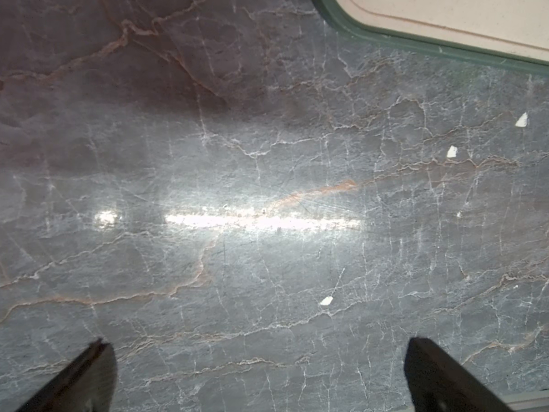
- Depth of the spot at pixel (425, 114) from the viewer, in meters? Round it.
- 0.17 meters
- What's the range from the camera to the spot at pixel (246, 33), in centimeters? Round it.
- 13 centimeters
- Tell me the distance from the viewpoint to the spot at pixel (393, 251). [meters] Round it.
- 0.21 meters
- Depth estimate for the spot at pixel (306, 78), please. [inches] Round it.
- 6 inches
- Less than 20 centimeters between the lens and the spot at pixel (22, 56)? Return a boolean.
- true
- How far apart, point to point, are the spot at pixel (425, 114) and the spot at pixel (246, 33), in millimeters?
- 108 millimeters
